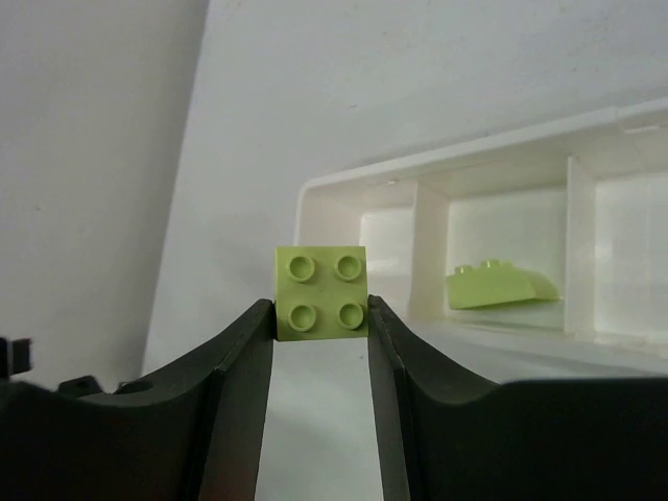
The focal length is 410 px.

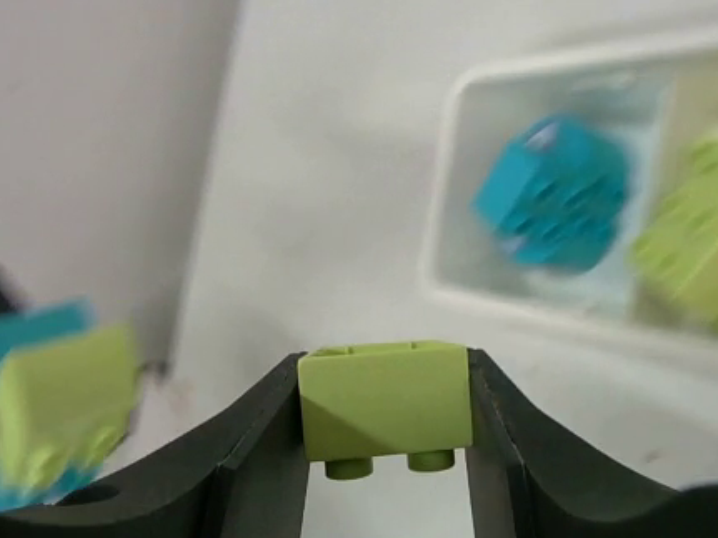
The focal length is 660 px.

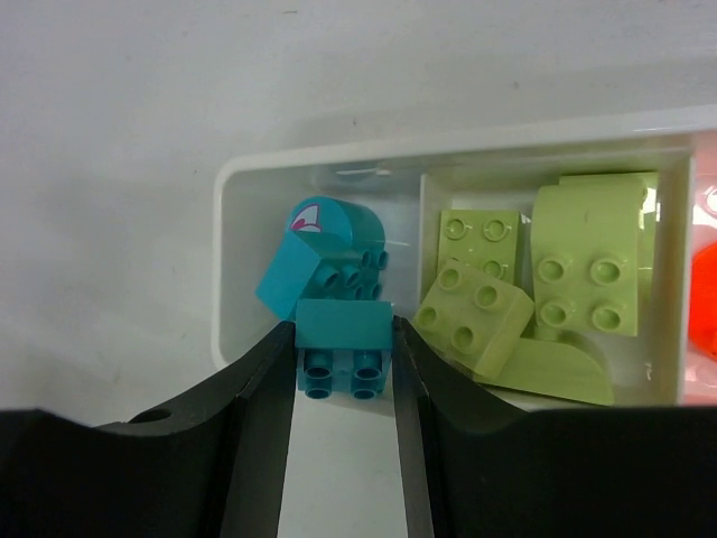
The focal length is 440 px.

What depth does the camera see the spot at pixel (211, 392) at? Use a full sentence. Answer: The photo places the spot at pixel (211, 392) at a depth of 3.4 inches.
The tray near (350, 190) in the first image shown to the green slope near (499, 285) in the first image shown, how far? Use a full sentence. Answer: The actual distance between the tray near (350, 190) in the first image shown and the green slope near (499, 285) in the first image shown is close to 4.8 inches.
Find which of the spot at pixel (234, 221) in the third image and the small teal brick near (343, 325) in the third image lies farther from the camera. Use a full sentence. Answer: As for the spot at pixel (234, 221) in the third image and the small teal brick near (343, 325) in the third image, the farther away is the spot at pixel (234, 221) in the third image.
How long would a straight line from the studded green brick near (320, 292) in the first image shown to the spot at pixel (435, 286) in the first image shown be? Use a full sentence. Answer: The estimated distance from the spot at pixel (435, 286) in the first image shown to the studded green brick near (320, 292) in the first image shown is 5.3 inches.
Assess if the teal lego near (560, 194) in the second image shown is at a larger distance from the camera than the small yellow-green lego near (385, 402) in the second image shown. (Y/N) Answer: Y.
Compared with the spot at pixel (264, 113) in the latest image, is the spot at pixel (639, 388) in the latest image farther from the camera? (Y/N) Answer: N.
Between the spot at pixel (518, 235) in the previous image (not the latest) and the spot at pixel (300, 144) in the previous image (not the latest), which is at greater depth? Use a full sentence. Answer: Checking the spot at pixel (518, 235) in the previous image (not the latest) against the spot at pixel (300, 144) in the previous image (not the latest), the farther from the camera turns out to be the spot at pixel (300, 144) in the previous image (not the latest).
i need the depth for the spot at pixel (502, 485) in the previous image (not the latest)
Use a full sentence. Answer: The range from the camera to the spot at pixel (502, 485) in the previous image (not the latest) is 3.3 inches.
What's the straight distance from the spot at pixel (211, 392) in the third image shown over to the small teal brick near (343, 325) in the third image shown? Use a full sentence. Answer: A straight line from the spot at pixel (211, 392) in the third image shown to the small teal brick near (343, 325) in the third image shown would be 2.2 inches long.
